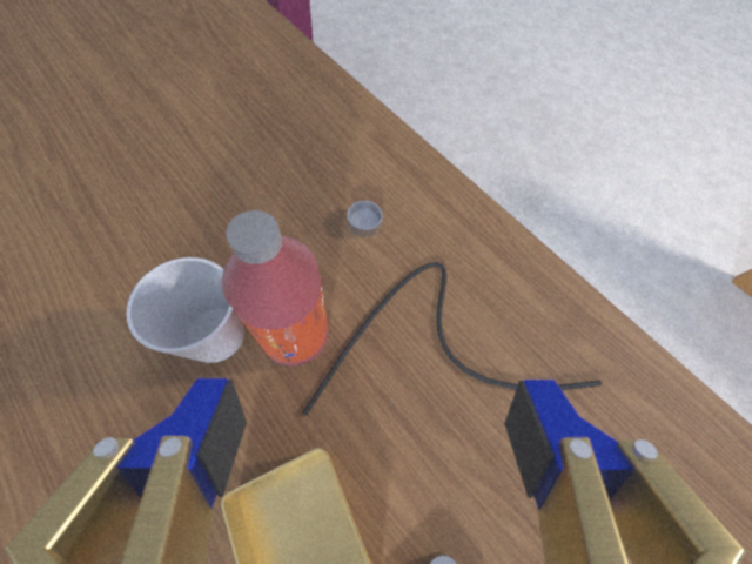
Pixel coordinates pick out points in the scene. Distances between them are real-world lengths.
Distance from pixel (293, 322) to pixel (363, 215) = 9 inches
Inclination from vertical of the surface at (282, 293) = 30 deg
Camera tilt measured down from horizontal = 64 deg
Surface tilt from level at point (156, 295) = 81 deg
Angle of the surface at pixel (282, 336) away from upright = 0 deg
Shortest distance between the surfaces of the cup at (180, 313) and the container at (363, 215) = 6 inches
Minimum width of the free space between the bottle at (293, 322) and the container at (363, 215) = 4 inches
